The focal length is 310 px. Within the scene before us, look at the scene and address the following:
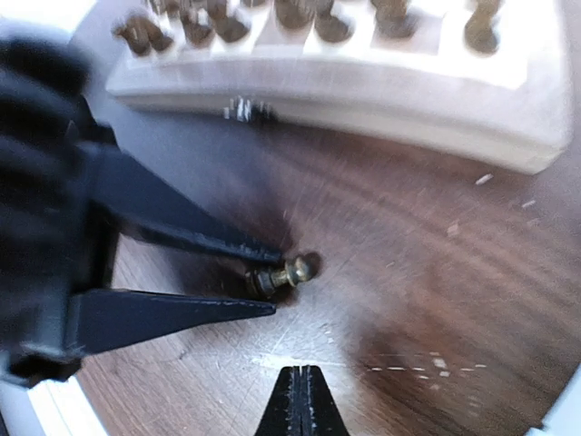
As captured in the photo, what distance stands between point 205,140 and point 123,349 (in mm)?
144

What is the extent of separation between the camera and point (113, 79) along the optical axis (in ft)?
0.65

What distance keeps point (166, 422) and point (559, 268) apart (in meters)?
0.21

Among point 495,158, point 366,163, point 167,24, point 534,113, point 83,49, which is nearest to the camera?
point 534,113

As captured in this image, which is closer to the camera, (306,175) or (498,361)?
(498,361)

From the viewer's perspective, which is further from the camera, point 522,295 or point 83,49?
point 83,49

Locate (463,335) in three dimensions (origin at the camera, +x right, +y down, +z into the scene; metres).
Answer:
(0.065, 0.046, 0.100)

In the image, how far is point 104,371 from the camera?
171 millimetres

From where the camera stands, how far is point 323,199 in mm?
135

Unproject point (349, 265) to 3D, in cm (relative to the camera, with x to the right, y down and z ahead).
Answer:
(2.3, 2.0, 12.4)

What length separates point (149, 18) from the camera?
15.0 cm

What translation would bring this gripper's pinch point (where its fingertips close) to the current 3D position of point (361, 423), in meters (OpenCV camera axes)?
(0.026, 0.032, 0.014)

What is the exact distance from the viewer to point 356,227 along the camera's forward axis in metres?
0.13

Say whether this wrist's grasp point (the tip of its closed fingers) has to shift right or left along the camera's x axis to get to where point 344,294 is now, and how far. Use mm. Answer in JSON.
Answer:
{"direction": "right", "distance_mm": 19}

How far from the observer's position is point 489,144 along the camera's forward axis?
99mm

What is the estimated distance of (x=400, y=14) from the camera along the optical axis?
95 millimetres

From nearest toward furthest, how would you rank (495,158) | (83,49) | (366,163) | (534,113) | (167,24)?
1. (534,113)
2. (495,158)
3. (366,163)
4. (167,24)
5. (83,49)

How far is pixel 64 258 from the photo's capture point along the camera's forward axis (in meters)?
0.07

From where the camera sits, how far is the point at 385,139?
0.424ft

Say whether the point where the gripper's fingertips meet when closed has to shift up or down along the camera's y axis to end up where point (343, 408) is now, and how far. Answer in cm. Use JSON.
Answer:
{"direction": "down", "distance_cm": 2.6}

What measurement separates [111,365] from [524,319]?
23.8 centimetres

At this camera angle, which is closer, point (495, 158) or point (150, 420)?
point (495, 158)

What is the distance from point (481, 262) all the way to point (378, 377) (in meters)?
0.06

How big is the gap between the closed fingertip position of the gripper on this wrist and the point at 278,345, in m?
0.04

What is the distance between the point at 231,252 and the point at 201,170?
74 mm

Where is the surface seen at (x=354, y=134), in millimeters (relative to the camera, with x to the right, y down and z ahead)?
(27, -37, 135)

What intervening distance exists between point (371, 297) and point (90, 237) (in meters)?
0.11
